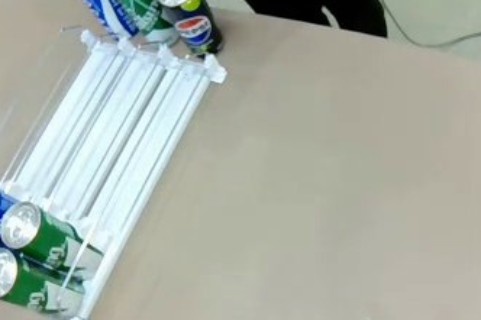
the green can near [29, 230] grasp width	5 centimeters
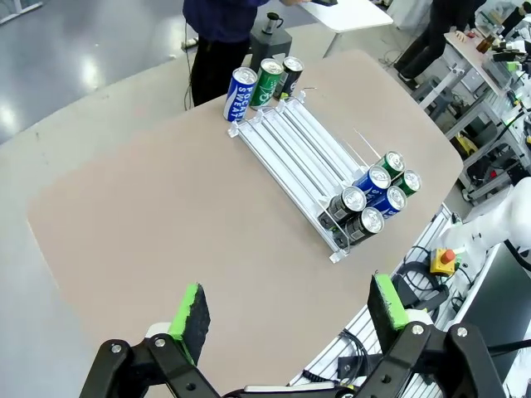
the silver-topped can near [367, 223] grasp width	5 centimeters
